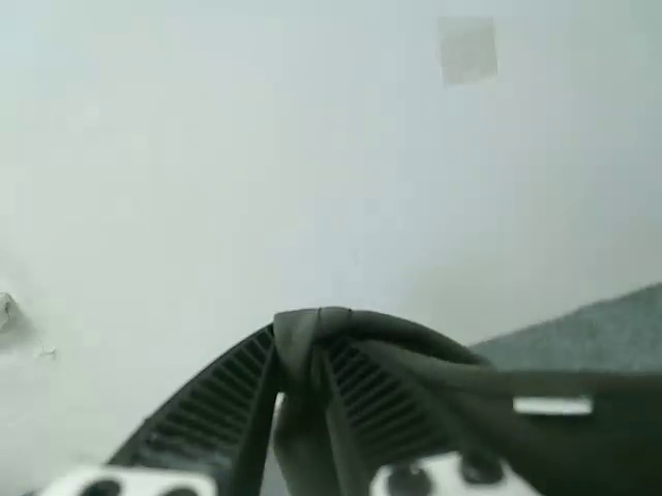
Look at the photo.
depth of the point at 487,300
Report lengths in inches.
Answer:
Around 23.6 inches.
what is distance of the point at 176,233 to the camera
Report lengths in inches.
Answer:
I'd estimate 20.2 inches.
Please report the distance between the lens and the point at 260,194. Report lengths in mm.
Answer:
511 millimetres, roughly.
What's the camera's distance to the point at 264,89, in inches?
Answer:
Somewhere near 18.6 inches.
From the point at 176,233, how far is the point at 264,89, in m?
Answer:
Around 0.181 metres, point to point.
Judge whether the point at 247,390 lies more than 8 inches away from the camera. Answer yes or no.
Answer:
No.
